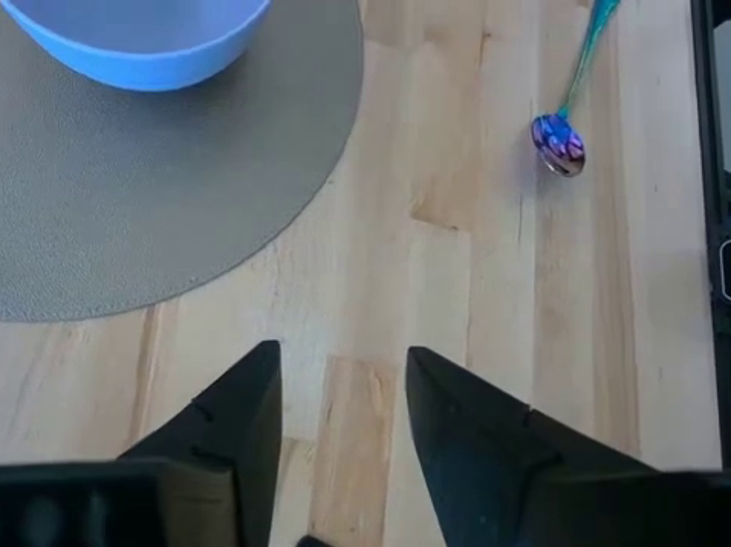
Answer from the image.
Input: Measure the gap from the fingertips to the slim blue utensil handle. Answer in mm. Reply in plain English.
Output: approx 408 mm
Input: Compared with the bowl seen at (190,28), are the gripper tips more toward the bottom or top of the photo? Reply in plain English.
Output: The gripper tips are nearer the bottom of the photo than the bowl seen at (190,28).
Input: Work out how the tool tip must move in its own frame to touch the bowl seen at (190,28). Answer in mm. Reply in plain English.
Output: That's 81 mm left, 97 mm up and 237 mm forward.
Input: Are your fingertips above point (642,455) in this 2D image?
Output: Yes.
